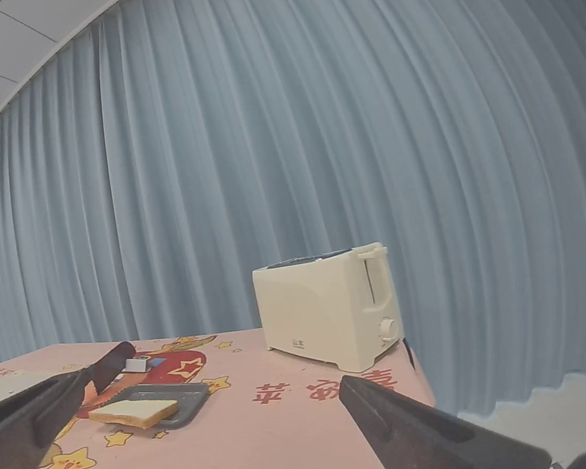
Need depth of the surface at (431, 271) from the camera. Depth: 42.8 inches.
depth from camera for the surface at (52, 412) It's 2.1 inches away.
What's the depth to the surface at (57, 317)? Somewhere near 54.2 inches.
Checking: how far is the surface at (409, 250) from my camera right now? The surface at (409, 250) sits about 43.6 inches away.
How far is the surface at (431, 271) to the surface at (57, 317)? Roughly 87.6 inches.
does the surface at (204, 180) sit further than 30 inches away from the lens Yes
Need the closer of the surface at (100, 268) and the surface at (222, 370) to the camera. The surface at (222, 370).
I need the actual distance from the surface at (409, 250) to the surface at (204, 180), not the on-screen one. They're about 36.6 inches apart.
